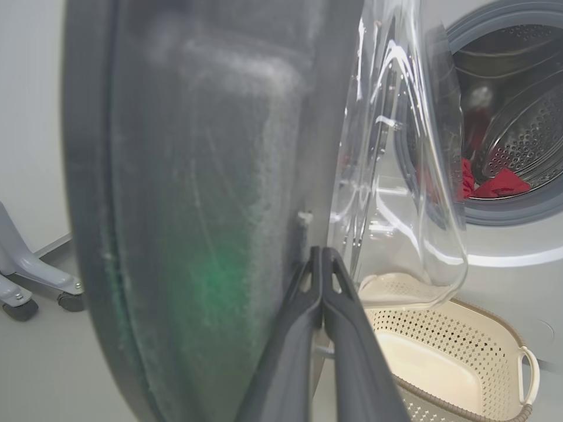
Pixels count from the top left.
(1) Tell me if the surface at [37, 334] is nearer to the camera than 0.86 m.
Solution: yep
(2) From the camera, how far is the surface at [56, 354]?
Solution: 0.487 m
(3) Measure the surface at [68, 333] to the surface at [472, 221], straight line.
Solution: 0.726 m
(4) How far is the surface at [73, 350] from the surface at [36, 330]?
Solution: 0.082 m
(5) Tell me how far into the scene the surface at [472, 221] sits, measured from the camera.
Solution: 0.458 m
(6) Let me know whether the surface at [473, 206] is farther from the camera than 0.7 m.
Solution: nope
